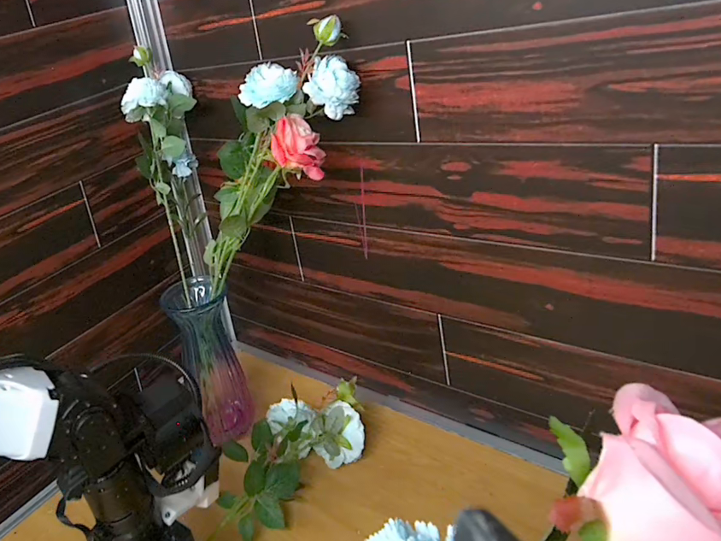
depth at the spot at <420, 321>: 0.841 m
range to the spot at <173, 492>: 0.562 m
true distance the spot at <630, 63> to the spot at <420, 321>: 0.385 m
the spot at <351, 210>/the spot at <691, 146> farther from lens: The spot at <351, 210>
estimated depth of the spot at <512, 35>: 0.612 m
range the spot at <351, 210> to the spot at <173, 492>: 0.419 m
